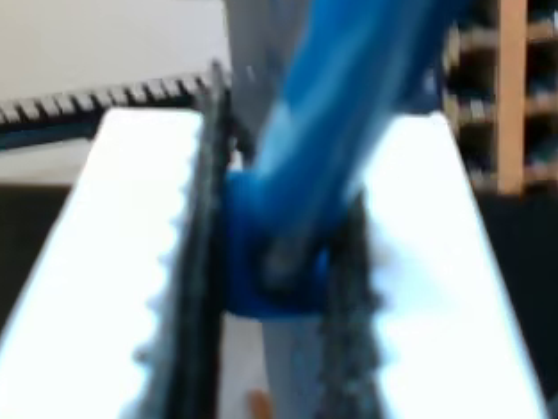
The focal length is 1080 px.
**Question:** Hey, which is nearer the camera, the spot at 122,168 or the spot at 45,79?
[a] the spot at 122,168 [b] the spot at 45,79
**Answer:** a

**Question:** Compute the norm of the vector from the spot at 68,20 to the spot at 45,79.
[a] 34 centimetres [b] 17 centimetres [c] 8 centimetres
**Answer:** b

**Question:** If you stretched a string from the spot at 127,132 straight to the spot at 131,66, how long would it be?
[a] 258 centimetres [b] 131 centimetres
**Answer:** a

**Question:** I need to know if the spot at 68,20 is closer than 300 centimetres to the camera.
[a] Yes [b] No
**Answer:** a

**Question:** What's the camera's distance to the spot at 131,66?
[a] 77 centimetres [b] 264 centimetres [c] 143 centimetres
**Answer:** b

